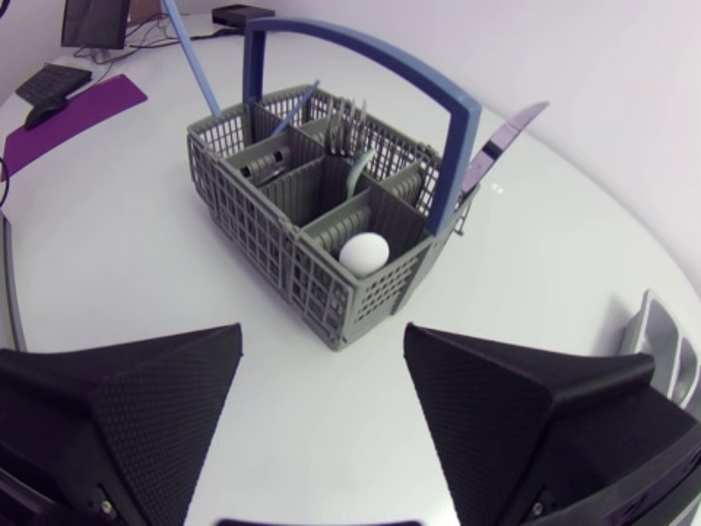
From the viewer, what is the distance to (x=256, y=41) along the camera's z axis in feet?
0.755

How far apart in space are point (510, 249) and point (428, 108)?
13.45 inches

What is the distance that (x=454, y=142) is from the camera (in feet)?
0.526

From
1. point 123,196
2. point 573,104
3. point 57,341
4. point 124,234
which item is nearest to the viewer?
point 57,341

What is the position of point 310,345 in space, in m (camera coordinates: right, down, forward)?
(-0.034, 0.072, 0.280)

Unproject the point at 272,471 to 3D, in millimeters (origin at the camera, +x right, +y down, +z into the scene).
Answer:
(-56, 160, 212)

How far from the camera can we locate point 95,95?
51.5 cm

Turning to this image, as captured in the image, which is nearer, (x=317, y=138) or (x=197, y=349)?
(x=197, y=349)

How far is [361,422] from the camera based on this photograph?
246 millimetres

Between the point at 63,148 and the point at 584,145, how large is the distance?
3.302 ft

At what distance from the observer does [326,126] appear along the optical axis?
1.008 ft

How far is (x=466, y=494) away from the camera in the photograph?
0.216ft

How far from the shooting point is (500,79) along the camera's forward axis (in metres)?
0.583

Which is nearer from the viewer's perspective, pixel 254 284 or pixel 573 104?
pixel 254 284

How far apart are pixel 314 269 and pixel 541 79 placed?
2.090 ft

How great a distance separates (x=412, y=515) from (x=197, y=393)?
228mm

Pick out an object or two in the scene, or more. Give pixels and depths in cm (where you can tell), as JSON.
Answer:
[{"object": "blue arched handle", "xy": [459, 158], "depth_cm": 16.4}, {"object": "grey moulded organizer tray", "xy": [654, 344]}, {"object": "white rounded spoon bowl", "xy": [365, 253], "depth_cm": 18.0}, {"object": "metal knife blade", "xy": [504, 139], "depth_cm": 22.9}]

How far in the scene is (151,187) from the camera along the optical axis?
0.366m
